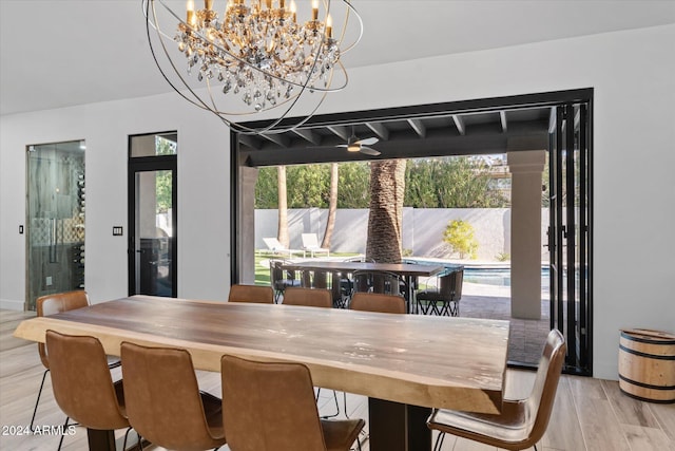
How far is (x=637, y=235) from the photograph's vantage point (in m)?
3.38

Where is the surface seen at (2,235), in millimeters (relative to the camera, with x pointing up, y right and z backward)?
(-139, -4903, -6371)

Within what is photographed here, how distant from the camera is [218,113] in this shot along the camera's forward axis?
2.20 metres

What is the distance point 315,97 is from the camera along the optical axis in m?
4.42

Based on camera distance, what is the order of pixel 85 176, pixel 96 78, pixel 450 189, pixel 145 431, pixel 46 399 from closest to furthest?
pixel 145 431 < pixel 46 399 < pixel 96 78 < pixel 85 176 < pixel 450 189

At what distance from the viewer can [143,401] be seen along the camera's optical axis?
1605 mm

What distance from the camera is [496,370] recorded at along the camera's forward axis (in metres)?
1.50

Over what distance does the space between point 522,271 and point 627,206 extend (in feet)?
10.1

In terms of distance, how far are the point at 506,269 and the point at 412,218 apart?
256cm

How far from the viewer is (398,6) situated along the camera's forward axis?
3113mm

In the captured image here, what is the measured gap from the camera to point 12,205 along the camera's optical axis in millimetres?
6301

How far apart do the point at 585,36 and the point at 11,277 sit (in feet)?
25.0

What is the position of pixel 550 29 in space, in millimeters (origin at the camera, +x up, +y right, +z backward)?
(1542, 1670, -3420)

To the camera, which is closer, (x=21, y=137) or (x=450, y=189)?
(x=21, y=137)

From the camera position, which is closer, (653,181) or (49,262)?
(653,181)

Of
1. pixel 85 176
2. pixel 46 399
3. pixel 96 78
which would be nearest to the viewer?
pixel 46 399

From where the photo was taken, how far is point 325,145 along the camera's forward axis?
748 centimetres

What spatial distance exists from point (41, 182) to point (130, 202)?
1883 mm

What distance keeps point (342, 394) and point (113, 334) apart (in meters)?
1.79

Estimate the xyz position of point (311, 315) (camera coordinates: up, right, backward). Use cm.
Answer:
(-51, -15, -246)

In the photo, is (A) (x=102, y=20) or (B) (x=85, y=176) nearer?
(A) (x=102, y=20)

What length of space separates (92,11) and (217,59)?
64.2 inches

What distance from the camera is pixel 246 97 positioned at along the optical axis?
2475 millimetres
